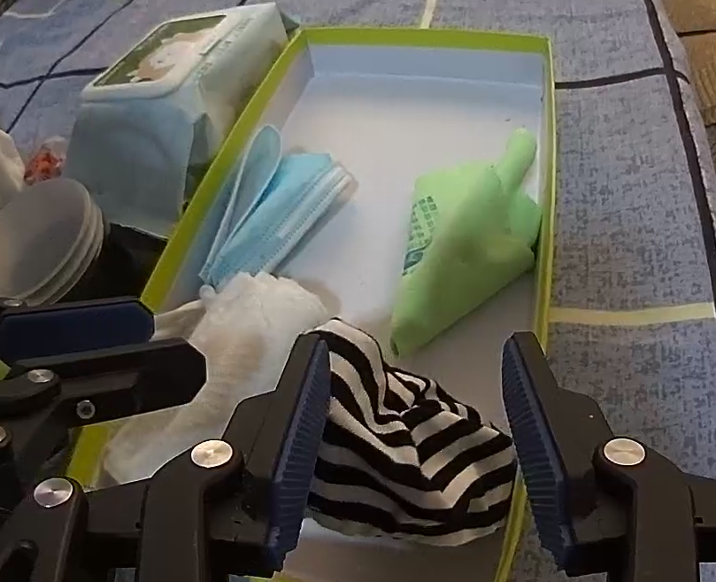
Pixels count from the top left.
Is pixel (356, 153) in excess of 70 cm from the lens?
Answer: No
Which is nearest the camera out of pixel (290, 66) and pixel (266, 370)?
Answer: Going with pixel (266, 370).
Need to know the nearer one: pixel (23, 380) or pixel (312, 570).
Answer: The closer one is pixel (23, 380).
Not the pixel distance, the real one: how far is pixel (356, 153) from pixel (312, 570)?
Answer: Around 20.3 cm.
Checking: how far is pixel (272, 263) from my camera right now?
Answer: Somewhere near 23.3 cm.
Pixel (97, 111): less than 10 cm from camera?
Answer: No
